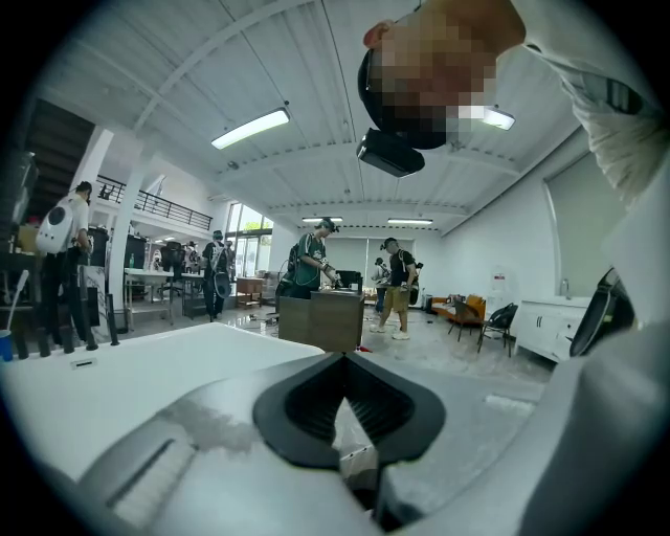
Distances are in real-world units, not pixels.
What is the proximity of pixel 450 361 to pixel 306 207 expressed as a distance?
4393 millimetres

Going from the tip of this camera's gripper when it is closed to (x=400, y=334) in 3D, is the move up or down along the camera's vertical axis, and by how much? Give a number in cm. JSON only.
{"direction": "down", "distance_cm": 98.4}

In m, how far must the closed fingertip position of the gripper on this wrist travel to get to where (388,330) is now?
3.039

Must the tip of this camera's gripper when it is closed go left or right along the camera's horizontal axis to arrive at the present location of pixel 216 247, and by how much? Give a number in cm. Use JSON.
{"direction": "left", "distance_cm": 216.0}

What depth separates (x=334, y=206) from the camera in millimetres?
3858

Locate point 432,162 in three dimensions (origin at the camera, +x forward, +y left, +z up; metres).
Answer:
(2.046, -1.515, 1.779)

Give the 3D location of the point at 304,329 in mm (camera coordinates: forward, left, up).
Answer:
(1505, 352, -572)

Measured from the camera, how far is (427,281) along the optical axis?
459.7 centimetres

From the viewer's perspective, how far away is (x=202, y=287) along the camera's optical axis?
2314 mm

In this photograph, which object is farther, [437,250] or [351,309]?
[437,250]

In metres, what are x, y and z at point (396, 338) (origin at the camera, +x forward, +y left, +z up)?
(2.392, -0.926, -1.091)

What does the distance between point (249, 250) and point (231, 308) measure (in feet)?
9.210

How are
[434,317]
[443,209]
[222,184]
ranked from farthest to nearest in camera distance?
[434,317]
[443,209]
[222,184]

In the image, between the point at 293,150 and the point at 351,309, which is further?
the point at 293,150

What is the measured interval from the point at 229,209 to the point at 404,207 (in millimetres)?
6386

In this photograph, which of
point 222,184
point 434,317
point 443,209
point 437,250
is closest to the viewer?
point 222,184

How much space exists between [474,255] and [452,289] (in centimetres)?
132.0

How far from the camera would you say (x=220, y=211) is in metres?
5.538

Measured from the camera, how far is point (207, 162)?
2.076 m

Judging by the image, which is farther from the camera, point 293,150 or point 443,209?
point 443,209

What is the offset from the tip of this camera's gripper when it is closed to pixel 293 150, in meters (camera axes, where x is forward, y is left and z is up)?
(1.966, 0.729, 1.975)

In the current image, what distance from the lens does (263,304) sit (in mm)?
4128

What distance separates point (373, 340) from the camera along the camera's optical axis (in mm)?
2312

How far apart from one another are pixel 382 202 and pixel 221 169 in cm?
359.2

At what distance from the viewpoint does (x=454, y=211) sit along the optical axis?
3226 millimetres

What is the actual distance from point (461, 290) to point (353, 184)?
3.923 m

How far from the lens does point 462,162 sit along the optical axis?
186.2 cm
